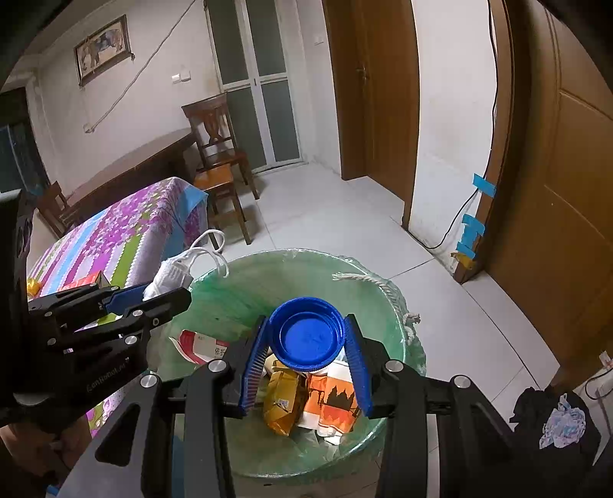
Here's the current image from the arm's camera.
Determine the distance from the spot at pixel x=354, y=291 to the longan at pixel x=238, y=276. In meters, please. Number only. Not found
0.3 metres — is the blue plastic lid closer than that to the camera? Yes
